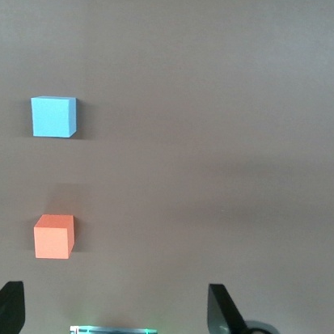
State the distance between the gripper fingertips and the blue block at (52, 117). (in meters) About 0.389 meters
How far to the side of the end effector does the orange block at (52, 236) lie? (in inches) Left 5.6 inches
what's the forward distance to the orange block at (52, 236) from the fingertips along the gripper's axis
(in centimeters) About 39.7 centimeters
